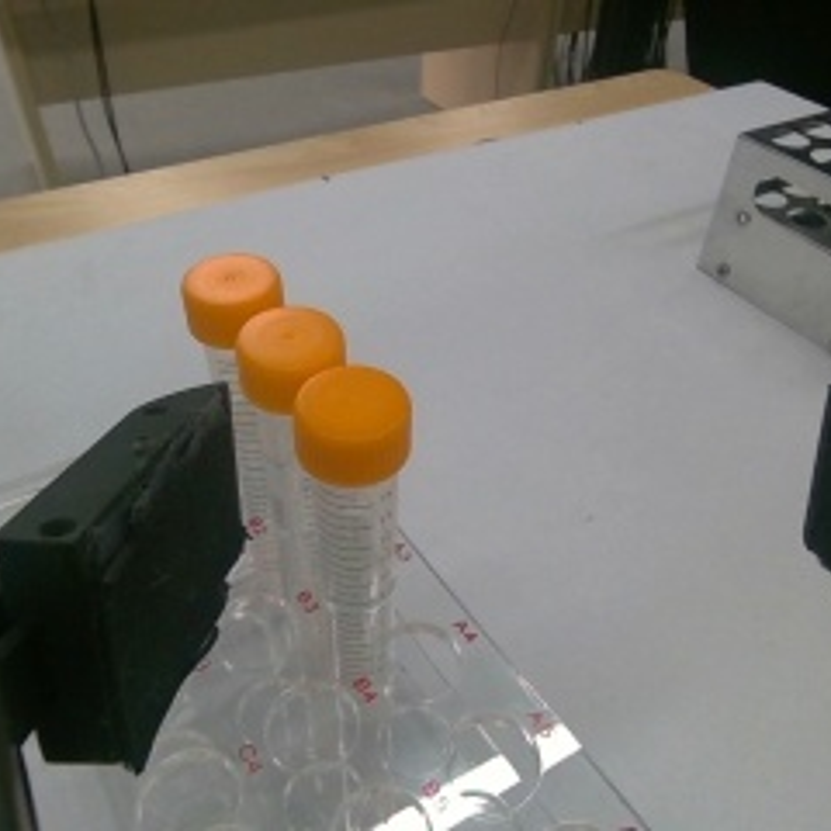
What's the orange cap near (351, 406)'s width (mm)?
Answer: 19 millimetres
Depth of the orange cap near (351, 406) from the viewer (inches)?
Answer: 5.1 inches
